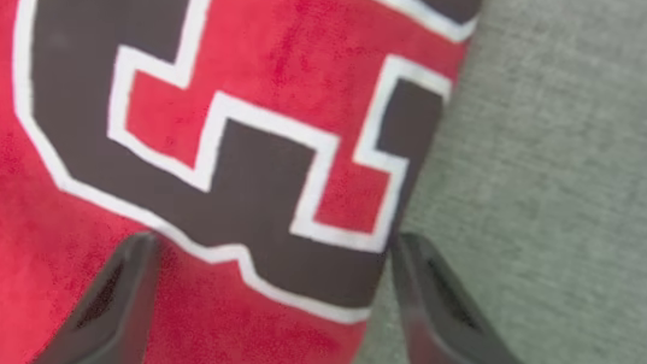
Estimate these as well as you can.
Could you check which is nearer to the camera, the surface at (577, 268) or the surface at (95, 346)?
The surface at (95, 346)

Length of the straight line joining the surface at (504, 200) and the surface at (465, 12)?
About 36 millimeters

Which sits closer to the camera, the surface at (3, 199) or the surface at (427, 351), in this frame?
The surface at (427, 351)

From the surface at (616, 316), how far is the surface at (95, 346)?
About 95 millimeters

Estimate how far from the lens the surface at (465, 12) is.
About 102 millimeters

